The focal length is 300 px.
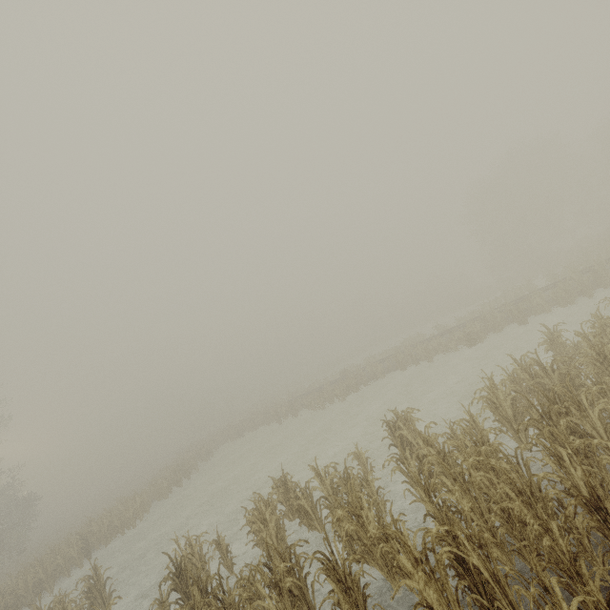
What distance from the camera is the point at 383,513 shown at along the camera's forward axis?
26.9ft

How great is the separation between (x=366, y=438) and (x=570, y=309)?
1487 centimetres

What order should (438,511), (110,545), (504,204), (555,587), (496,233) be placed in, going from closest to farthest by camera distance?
1. (555,587)
2. (438,511)
3. (110,545)
4. (504,204)
5. (496,233)

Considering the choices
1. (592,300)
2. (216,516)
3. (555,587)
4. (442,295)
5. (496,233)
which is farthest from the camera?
(442,295)

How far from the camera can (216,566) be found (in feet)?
34.1

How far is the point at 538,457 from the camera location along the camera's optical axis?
24.2 ft

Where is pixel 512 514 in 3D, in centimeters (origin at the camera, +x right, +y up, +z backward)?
(330, -333, -486)

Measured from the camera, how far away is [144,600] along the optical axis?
10641mm

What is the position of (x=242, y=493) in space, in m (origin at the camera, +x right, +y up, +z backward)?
(-3.43, -10.33, -16.73)

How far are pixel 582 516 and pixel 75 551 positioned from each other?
25.4 metres

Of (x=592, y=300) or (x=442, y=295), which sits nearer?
(x=592, y=300)

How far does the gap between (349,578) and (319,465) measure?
32.3ft

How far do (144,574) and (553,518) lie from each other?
1575 centimetres

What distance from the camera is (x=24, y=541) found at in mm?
27250

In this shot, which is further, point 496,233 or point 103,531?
point 496,233

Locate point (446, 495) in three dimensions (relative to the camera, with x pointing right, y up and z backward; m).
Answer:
(2.47, -3.31, -5.31)

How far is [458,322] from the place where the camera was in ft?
95.4

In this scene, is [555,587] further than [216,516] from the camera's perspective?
No

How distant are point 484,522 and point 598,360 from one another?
4.76 metres

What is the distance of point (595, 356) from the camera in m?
7.16

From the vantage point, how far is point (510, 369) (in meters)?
14.1
